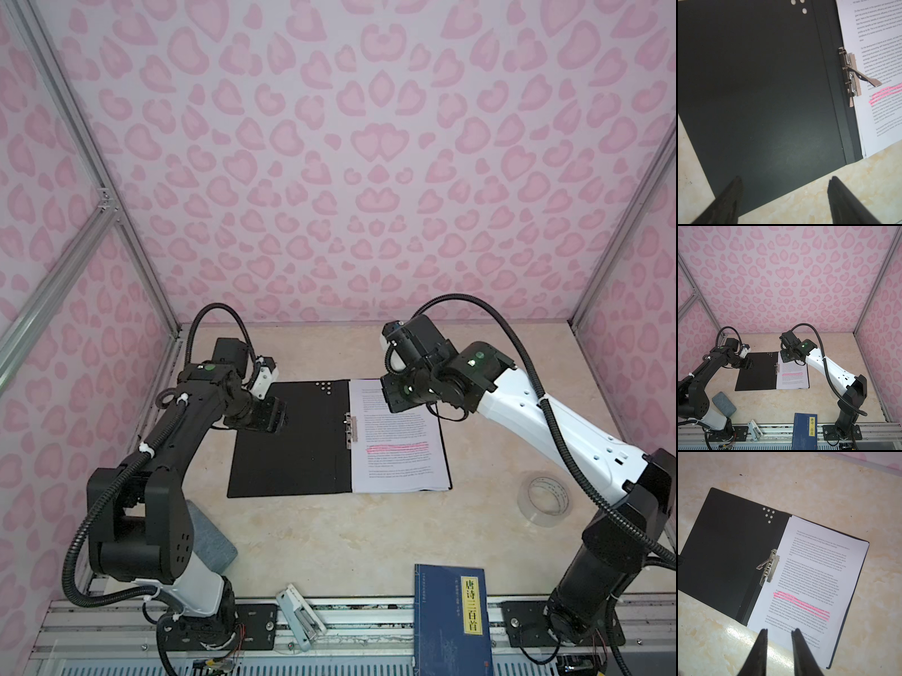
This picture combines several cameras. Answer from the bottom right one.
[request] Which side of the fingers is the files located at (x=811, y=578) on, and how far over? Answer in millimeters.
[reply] 84 millimeters to the right, approximately.
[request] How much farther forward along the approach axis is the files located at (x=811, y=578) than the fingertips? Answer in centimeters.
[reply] Roughly 21.2 centimeters ahead of the tips.
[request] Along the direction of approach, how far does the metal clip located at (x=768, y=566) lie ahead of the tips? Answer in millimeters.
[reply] Approx. 236 millimeters.
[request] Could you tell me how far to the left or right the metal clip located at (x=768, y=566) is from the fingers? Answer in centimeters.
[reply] From here, 2.5 centimeters to the left.
